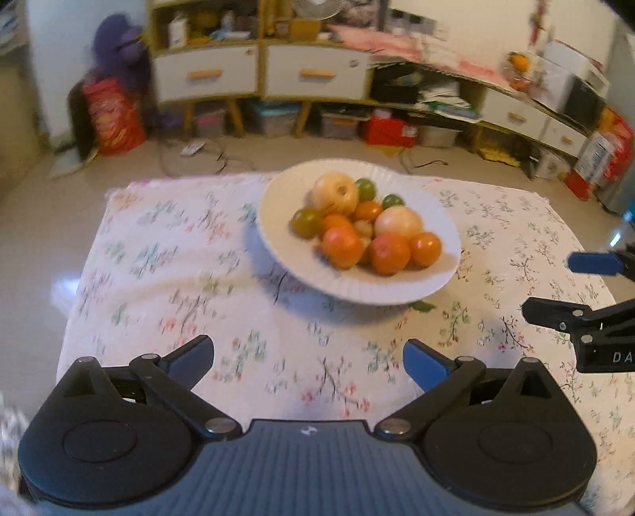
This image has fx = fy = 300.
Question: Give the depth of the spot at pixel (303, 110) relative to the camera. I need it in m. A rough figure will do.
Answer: The camera is 1.01m from the spot at pixel (303, 110).

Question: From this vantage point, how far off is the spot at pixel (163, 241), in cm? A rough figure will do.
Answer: 29cm from the camera.

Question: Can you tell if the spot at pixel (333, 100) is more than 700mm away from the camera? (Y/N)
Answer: Y.

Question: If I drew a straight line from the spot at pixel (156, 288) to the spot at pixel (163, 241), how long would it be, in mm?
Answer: Roughly 61mm in a straight line.

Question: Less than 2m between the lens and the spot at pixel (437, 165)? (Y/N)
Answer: Y.

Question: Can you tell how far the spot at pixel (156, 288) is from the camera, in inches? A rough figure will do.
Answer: 10in.

